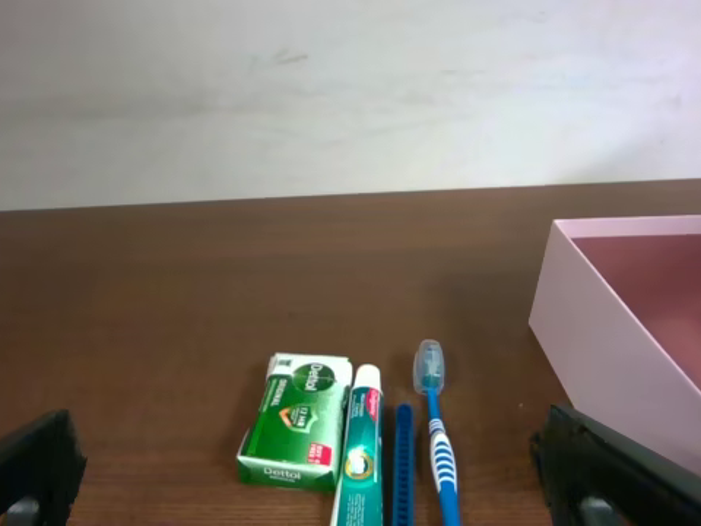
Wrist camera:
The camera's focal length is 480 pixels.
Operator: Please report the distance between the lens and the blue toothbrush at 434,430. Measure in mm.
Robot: 291 mm, roughly.
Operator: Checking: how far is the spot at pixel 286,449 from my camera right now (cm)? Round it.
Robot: I'd estimate 26 cm.
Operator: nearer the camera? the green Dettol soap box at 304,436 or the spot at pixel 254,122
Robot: It looks like the green Dettol soap box at 304,436 is nearer.
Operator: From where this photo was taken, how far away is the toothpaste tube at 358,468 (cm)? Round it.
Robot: Its depth is about 26 cm.
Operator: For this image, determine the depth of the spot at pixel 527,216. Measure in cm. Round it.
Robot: Roughly 57 cm.
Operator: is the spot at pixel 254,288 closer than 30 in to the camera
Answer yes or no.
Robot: yes
